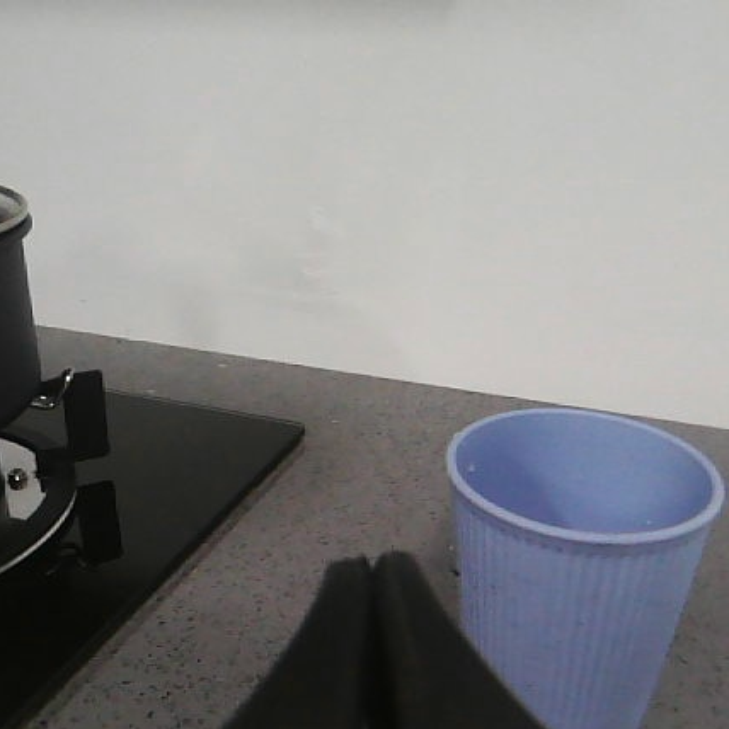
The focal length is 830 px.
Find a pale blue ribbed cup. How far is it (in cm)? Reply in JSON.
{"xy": [585, 510], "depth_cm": 30.3}
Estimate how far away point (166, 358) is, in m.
0.615
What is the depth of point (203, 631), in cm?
34.6
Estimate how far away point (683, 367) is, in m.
0.530
